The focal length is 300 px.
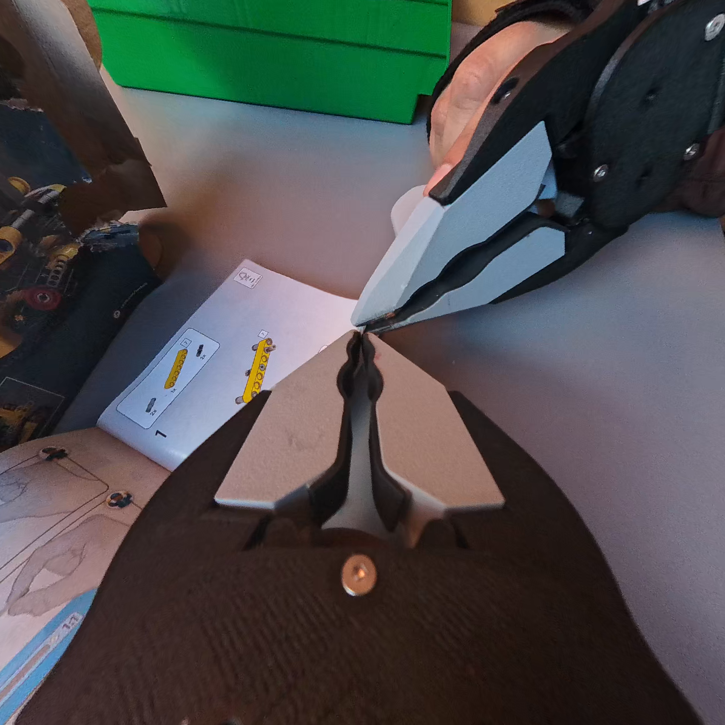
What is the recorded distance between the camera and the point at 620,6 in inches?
3.46

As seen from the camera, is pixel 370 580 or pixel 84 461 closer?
pixel 370 580

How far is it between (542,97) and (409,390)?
0.338 feet

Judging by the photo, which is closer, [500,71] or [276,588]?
[276,588]

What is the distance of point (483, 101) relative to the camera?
0.417 feet

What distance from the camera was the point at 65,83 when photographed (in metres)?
0.127

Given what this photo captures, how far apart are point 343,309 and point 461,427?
12.3 cm

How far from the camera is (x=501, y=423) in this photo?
0.548 ft

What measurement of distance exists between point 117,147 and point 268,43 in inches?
6.20

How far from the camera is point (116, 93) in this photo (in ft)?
0.871

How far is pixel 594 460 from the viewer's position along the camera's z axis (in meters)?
0.162

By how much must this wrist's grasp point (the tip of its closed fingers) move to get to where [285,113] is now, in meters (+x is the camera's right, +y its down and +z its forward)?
(-0.068, -0.204, 0.115)

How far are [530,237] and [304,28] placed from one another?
0.232 metres

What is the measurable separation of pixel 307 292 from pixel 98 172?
12.2 cm

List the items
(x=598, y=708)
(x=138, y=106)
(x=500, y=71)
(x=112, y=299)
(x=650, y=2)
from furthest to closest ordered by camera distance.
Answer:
(x=138, y=106) > (x=112, y=299) > (x=500, y=71) > (x=650, y=2) > (x=598, y=708)

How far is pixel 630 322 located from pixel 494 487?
0.203m

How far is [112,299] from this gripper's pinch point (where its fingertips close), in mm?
135

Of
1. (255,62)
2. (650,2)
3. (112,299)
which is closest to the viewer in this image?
(650,2)

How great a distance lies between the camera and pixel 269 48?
0.230 metres

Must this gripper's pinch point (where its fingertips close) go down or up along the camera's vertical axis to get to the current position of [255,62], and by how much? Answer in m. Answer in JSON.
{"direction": "up", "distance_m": 0.221}

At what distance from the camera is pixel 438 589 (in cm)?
4.8

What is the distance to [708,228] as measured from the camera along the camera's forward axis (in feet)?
0.775

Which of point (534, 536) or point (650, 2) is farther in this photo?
point (650, 2)

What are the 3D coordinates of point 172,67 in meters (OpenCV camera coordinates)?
(-0.156, -0.243, 0.250)

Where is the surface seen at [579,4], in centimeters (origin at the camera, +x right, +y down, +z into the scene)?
(7.6, -12.6, 10.7)

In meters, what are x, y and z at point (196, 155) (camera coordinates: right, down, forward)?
(-0.131, -0.163, 0.239)

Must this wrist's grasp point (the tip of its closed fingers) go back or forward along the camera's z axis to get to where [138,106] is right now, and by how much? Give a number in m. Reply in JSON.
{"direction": "forward", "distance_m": 0.108}
